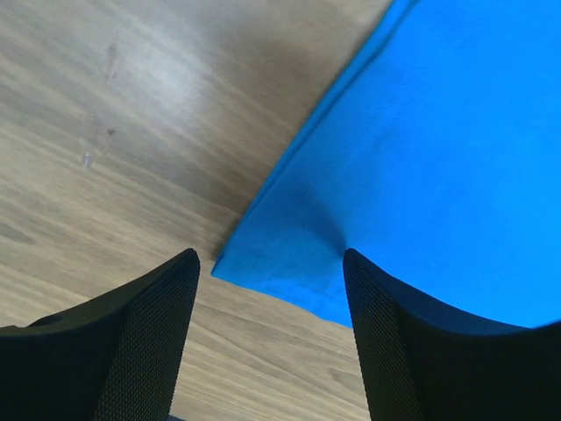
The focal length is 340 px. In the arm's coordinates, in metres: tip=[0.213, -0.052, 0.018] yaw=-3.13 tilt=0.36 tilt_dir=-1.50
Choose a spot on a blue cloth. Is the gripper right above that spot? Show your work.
Blue cloth: pixel (423, 164)
Going straight down, the gripper lands at: (270, 241)
Error right in the image ≈ 0.061 m
Error up in the image ≈ 0.037 m
Image right, in the arm's axes = (cos(yaw), sin(yaw)) = (cos(-3.13), sin(-3.13)) = (-1.000, -0.012)
Image up, in the arm's axes = (-sin(yaw), cos(yaw)) = (0.012, -1.000)
Move = error right × image right + error up × image up = 0.061 × (-1.000, -0.012) + 0.037 × (0.012, -1.000) = (-0.061, -0.038) m
Target = tip + move = (0.213, -0.052) + (-0.061, -0.038) = (0.152, -0.090) m
Length of the move = √((-0.061)² + (-0.038)²) = 0.072 m
Lined up (within 0.02 m)? 0.072 ≥ 0.02, so no
